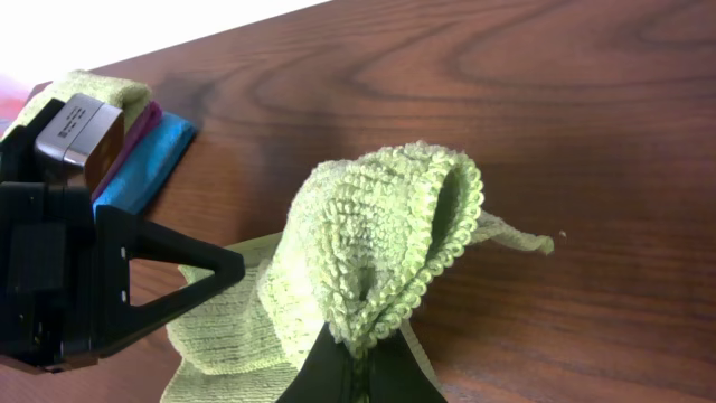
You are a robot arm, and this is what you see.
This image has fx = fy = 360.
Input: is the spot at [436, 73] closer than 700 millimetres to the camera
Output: yep
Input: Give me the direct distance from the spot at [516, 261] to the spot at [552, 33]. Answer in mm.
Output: 157 millimetres
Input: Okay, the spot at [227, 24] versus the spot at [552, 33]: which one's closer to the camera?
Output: the spot at [552, 33]
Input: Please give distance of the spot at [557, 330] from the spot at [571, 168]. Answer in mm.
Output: 89 millimetres
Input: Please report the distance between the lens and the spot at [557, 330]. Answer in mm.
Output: 178 millimetres
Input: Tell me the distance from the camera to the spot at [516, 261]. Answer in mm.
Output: 198 millimetres
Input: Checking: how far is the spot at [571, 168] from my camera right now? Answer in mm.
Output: 203 millimetres
